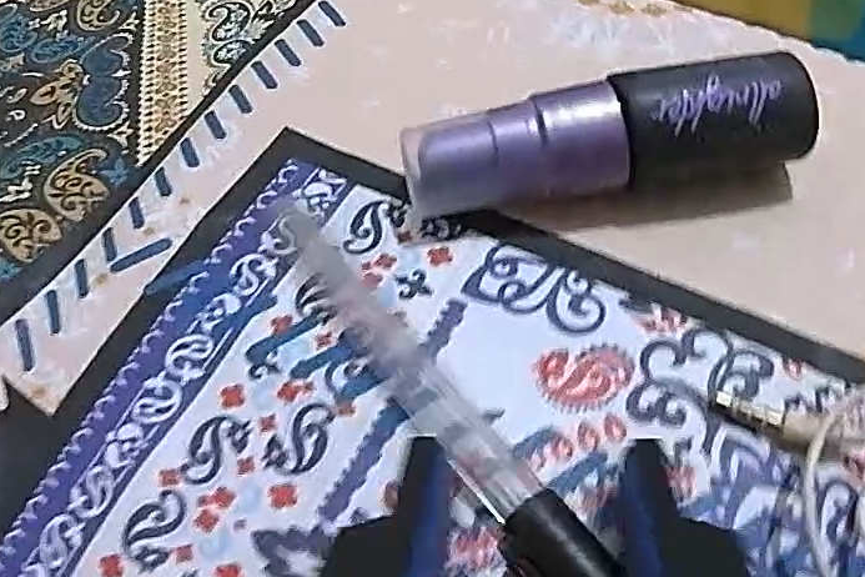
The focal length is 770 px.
Suppose the image is cut down the middle and the two halves trade places. Would the purple-and-silver cylindrical cosmetic tube then sit in the left-hand half?
Answer:
yes
Scanning sideways across the image, starting from which edge, right or left, would the purple-and-silver cylindrical cosmetic tube turn up later?
Answer:
left
